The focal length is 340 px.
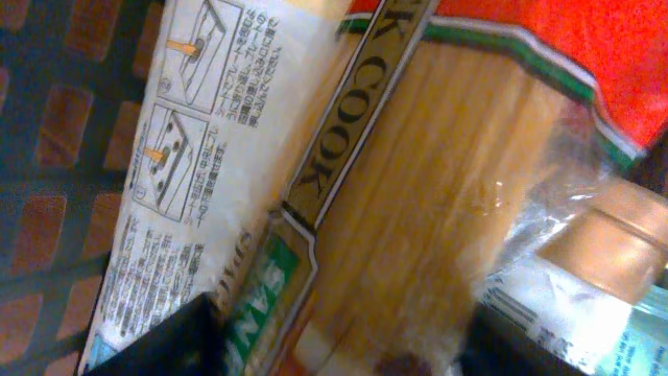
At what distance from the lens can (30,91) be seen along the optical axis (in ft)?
0.305

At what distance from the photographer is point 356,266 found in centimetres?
7.6

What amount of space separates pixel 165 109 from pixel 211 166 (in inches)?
0.84

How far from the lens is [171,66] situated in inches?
3.83

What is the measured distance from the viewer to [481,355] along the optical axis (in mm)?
78

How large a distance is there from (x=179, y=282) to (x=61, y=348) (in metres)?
0.075

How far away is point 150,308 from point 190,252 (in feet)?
0.075

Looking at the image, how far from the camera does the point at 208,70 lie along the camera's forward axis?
0.318 ft

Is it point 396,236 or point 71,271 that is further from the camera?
point 71,271

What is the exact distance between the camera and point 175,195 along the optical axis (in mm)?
102

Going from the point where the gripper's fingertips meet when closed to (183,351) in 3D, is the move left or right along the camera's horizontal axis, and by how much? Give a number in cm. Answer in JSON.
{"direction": "left", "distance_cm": 3.6}

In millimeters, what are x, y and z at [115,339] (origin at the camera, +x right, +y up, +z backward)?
(-71, -49, -109)

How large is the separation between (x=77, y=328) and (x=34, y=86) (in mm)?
99

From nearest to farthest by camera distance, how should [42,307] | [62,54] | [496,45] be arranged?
[496,45], [62,54], [42,307]

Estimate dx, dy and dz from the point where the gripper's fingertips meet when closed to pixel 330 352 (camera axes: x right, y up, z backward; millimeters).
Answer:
(0, -4, 17)

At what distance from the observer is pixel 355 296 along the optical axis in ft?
0.251

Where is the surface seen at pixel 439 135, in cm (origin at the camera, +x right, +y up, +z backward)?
(2.3, 1.2, -7.4)

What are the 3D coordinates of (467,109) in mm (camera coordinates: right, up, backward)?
(28, 17, -72)

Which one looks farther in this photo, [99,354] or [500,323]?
[99,354]

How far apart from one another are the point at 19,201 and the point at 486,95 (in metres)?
0.132

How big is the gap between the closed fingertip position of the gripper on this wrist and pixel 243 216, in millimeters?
38

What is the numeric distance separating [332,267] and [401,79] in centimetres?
4.5

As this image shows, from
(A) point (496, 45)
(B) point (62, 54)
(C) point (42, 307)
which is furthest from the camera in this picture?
(C) point (42, 307)

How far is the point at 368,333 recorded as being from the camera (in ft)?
0.252

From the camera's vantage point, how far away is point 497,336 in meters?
0.072

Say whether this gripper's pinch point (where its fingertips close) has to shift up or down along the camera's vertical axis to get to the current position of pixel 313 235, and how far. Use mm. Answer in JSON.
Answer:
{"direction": "up", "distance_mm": 23}
